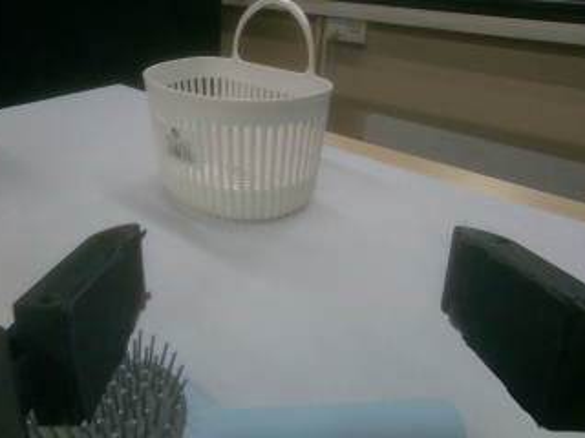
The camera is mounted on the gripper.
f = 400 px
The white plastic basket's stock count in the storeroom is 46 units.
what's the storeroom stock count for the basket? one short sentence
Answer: The storeroom stock count for the basket is 46 units.
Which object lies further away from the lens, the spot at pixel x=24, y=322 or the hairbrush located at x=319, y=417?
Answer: hairbrush located at x=319, y=417
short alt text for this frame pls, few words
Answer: White basket and blue hairbrush on table
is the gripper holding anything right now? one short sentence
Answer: No, the jaws are open with nothing held between them.
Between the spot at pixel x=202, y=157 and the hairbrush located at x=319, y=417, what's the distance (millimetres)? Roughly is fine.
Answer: 194
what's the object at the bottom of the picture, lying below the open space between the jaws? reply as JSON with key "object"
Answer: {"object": "light-blue hairbrush"}
